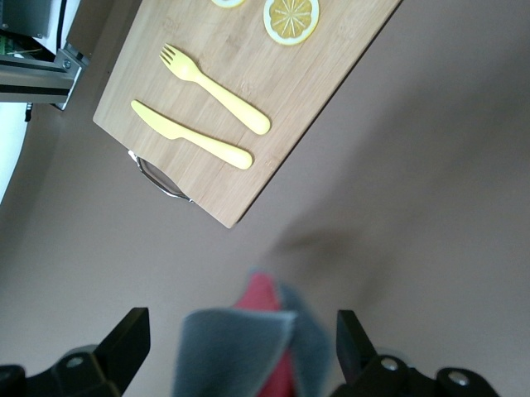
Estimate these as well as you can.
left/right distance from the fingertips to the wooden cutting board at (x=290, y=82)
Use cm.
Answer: 3.8 cm right
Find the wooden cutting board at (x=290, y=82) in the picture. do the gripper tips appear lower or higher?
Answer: lower
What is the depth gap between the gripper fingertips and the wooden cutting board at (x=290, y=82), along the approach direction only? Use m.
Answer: 0.208 m
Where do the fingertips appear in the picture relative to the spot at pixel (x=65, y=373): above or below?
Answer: above
